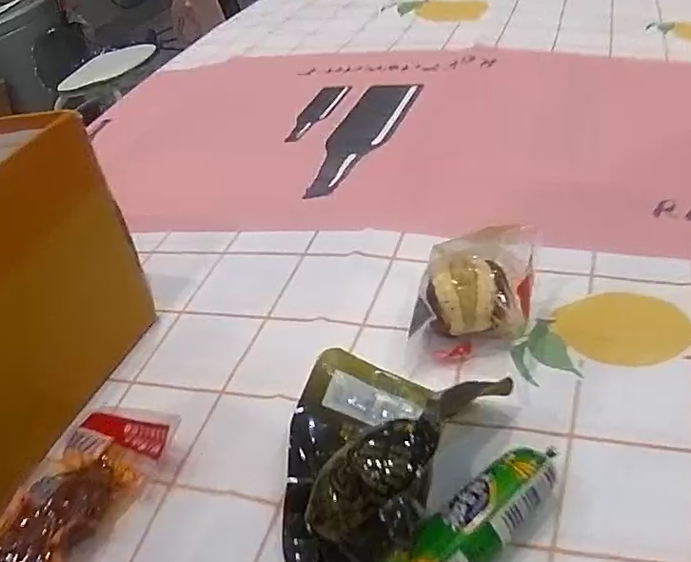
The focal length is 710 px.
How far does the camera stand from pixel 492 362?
0.900 feet

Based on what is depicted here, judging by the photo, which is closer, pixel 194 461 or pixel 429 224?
pixel 194 461

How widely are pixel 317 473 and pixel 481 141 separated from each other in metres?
0.28

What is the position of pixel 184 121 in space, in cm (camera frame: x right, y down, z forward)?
(-12.8, -13.0, 55.1)

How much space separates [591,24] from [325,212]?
371mm

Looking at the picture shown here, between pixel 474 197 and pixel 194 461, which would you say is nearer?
pixel 194 461

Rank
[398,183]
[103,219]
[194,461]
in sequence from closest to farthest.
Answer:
1. [194,461]
2. [103,219]
3. [398,183]

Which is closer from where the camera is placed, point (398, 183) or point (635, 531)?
point (635, 531)

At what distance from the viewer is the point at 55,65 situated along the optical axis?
1640 millimetres

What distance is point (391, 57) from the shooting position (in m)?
0.58

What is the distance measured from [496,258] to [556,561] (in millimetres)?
121

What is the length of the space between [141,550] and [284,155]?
289mm

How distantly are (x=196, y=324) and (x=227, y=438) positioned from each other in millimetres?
79

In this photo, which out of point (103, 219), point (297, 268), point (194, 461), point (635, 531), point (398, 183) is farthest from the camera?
point (398, 183)

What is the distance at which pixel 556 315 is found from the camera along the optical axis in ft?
0.95

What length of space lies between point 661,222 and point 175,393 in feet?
0.81

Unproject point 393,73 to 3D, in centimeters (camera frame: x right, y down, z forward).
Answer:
(3.5, -16.5, 54.8)

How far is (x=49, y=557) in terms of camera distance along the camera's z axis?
0.22 metres

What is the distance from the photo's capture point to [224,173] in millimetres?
456

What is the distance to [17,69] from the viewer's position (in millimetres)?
1569

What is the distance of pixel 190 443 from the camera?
0.887 feet

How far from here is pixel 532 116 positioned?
0.45 meters

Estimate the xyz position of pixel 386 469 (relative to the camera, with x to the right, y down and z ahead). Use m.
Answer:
(0.012, 0.054, 0.200)
